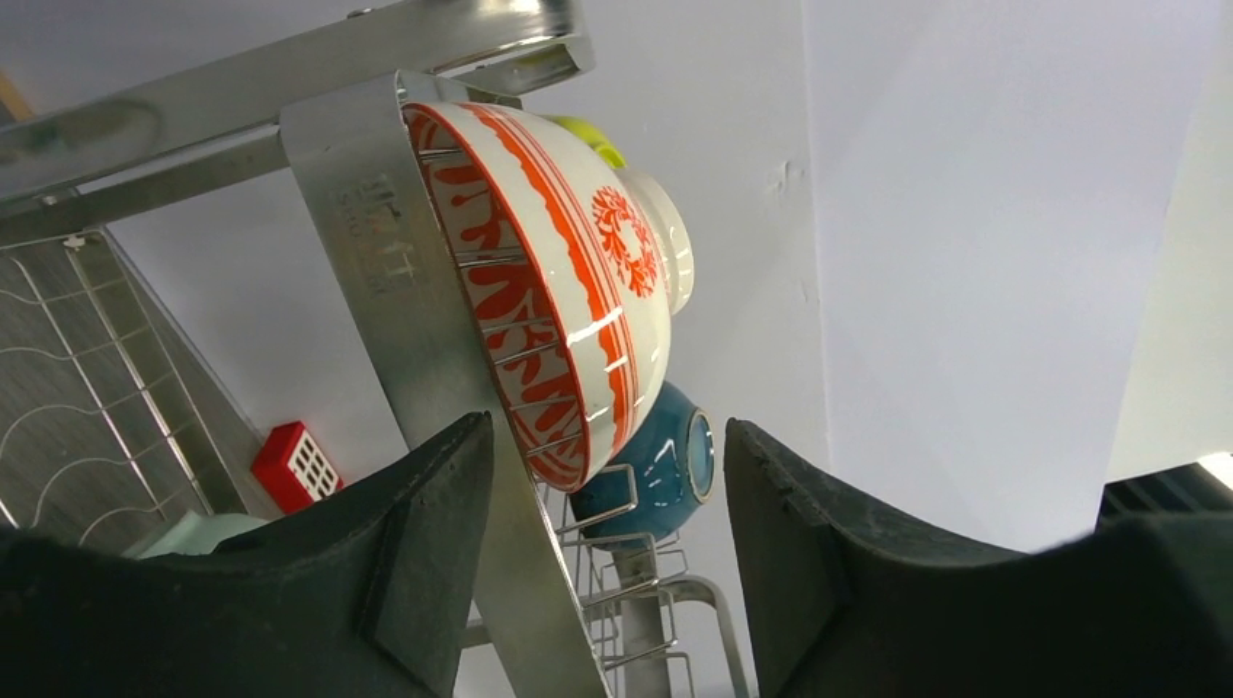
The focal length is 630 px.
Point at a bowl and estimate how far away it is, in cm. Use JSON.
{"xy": [563, 243], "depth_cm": 13.0}
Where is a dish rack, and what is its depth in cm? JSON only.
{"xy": [160, 144], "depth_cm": 18.4}
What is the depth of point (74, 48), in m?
0.460
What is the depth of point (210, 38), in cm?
46.4
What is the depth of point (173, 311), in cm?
57.6
